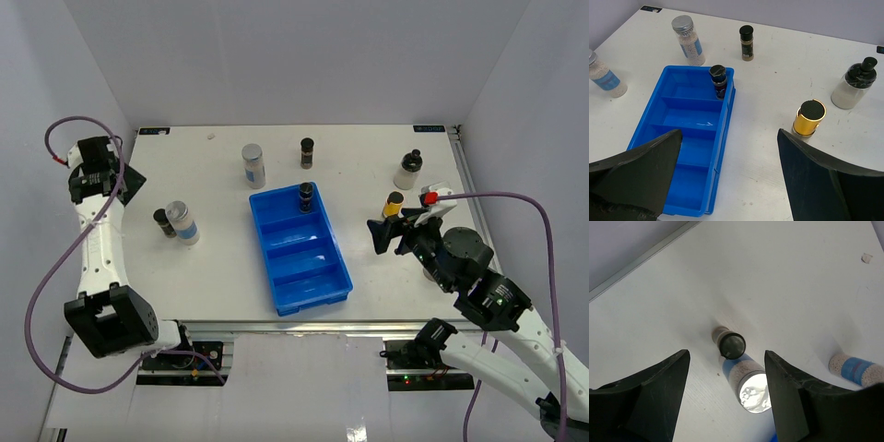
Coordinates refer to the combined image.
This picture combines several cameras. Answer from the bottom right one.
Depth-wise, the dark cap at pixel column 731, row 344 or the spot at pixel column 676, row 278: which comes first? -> The closer one is the dark cap at pixel column 731, row 344.
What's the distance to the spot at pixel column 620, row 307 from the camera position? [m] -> Estimated at 0.315 m.
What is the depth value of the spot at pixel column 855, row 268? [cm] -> The depth is 42.4 cm.
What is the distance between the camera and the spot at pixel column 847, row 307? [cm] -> It's roughly 43.4 cm from the lens.
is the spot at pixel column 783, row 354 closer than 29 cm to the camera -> No
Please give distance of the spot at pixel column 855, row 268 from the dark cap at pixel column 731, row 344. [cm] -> About 37.6 cm.
